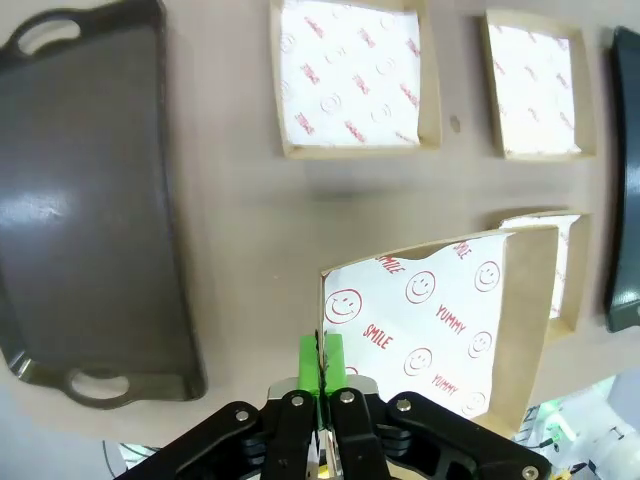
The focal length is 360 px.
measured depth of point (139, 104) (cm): 28.1
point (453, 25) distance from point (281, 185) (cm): 22.5
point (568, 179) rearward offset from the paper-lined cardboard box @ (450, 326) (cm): 16.4
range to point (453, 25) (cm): 28.3
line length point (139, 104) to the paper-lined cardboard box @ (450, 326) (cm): 30.2
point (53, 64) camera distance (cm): 26.2
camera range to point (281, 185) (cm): 31.1
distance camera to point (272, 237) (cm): 32.2
